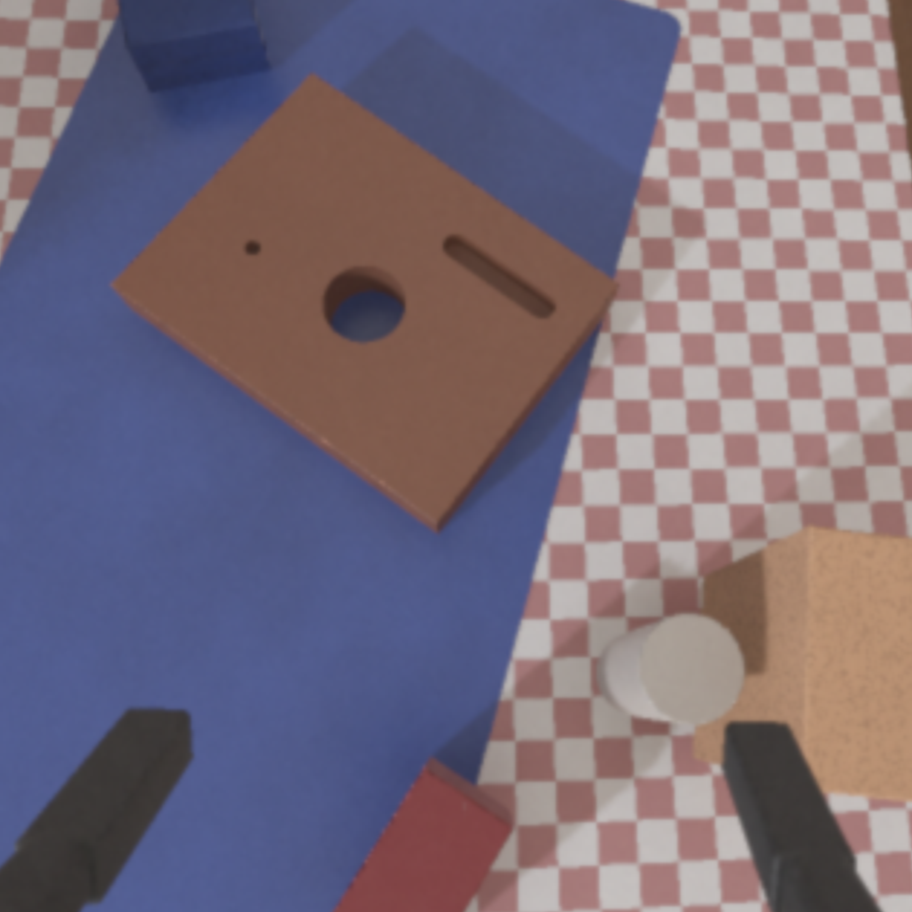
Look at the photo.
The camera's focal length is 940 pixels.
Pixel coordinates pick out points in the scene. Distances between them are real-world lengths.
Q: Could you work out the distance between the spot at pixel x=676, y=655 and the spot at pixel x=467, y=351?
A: About 5.3 in
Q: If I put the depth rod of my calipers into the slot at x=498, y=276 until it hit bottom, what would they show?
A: About 0.3 in
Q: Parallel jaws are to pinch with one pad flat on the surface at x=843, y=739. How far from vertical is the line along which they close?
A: About 0 degrees
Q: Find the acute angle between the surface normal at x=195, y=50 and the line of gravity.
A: About 89 degrees
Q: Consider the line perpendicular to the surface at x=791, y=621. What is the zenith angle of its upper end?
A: About 90 degrees
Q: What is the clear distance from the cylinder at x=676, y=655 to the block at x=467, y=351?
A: About 2.8 in
